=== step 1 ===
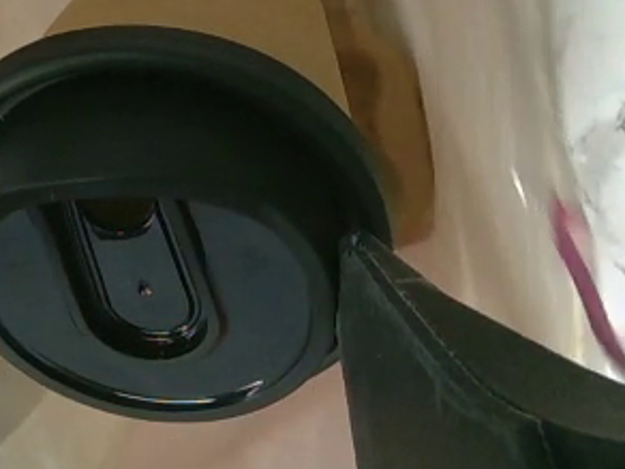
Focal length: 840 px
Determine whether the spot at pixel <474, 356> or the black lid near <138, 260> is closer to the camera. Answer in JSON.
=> {"result": "spot at pixel <474, 356>"}
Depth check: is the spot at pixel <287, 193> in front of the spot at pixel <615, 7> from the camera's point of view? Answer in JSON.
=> {"result": true}
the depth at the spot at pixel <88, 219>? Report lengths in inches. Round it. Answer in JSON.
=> {"result_in": 5}
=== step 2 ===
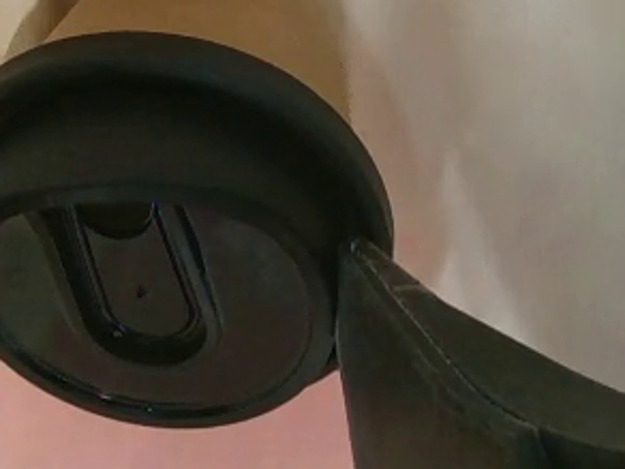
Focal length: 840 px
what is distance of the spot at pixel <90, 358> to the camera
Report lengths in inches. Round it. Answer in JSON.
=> {"result_in": 6}
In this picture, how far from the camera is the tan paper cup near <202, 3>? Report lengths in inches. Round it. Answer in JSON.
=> {"result_in": 6}
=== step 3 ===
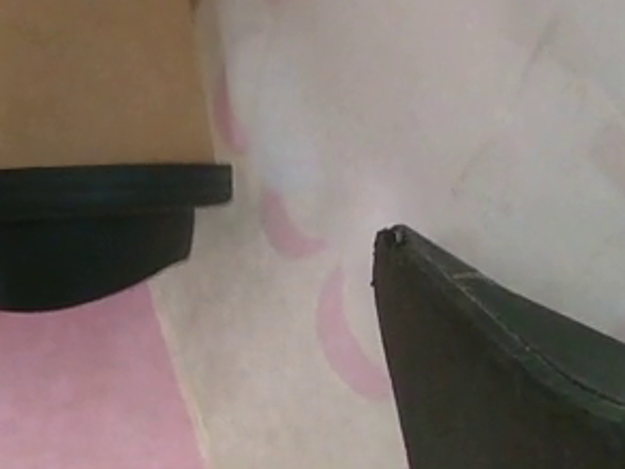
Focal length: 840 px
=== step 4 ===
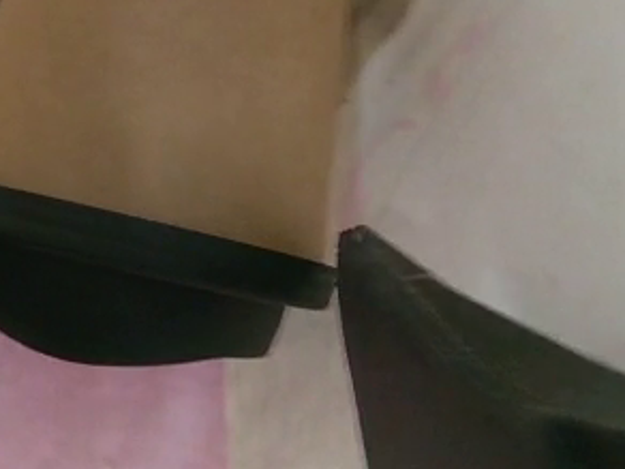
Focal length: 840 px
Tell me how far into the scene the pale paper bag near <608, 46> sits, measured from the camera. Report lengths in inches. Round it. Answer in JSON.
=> {"result_in": 8}
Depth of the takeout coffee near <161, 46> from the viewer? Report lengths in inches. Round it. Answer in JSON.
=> {"result_in": 6}
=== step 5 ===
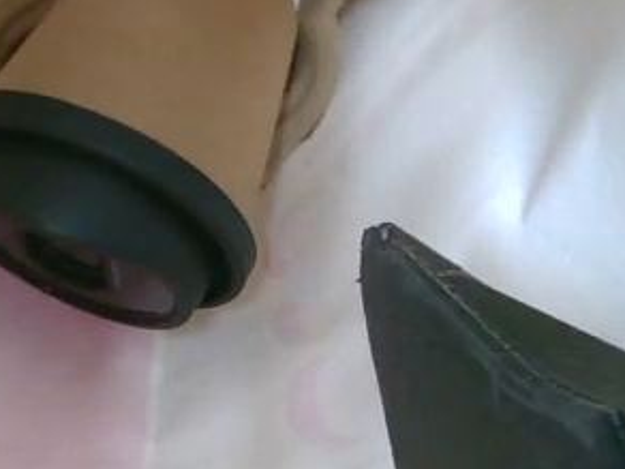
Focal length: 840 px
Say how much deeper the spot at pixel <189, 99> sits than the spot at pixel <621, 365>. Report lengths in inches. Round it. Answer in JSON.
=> {"result_in": 5}
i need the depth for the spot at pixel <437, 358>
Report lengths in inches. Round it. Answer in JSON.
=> {"result_in": 5}
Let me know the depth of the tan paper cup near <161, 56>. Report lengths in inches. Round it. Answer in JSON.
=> {"result_in": 8}
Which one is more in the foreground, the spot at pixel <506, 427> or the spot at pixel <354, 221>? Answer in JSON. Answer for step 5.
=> {"result": "spot at pixel <506, 427>"}
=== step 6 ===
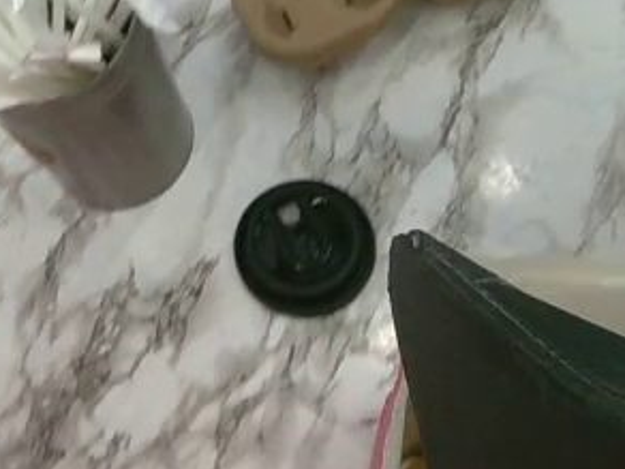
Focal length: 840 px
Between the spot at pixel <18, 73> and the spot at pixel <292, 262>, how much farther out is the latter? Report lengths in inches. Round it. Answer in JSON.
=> {"result_in": 6}
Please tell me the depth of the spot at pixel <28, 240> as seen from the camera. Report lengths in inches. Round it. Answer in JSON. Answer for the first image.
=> {"result_in": 5}
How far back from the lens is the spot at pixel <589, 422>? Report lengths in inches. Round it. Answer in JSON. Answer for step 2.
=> {"result_in": 3}
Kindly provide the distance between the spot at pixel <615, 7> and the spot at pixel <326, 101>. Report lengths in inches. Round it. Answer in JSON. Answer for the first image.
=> {"result_in": 12}
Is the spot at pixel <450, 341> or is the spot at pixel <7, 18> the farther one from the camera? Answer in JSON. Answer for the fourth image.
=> {"result": "spot at pixel <7, 18>"}
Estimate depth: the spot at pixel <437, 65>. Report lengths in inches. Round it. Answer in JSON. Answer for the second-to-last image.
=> {"result_in": 11}
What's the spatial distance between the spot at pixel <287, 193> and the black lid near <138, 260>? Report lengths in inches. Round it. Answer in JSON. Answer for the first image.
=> {"result_in": 1}
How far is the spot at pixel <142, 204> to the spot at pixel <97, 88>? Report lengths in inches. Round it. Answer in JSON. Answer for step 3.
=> {"result_in": 1}
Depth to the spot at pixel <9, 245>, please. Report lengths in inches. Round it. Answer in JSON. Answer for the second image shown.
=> {"result_in": 5}
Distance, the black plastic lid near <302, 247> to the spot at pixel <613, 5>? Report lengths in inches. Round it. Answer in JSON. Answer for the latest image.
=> {"result_in": 11}
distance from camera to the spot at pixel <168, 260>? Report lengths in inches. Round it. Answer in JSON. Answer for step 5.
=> {"result_in": 8}
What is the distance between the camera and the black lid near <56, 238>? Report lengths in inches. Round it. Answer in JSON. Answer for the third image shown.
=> {"result_in": 6}
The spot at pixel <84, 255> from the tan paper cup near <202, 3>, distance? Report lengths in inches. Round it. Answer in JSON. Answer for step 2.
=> {"result_in": 2}
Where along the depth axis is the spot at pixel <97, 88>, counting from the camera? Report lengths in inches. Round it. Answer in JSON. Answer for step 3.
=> {"result_in": 6}
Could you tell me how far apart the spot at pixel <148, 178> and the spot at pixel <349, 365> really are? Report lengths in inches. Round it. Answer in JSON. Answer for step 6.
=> {"result_in": 7}
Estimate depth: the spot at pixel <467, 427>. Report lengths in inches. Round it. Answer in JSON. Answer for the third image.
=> {"result_in": 4}
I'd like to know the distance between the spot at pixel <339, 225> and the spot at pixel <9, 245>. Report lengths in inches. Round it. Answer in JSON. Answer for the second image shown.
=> {"result_in": 2}
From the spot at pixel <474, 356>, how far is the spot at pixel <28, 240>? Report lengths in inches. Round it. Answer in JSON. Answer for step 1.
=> {"result_in": 3}
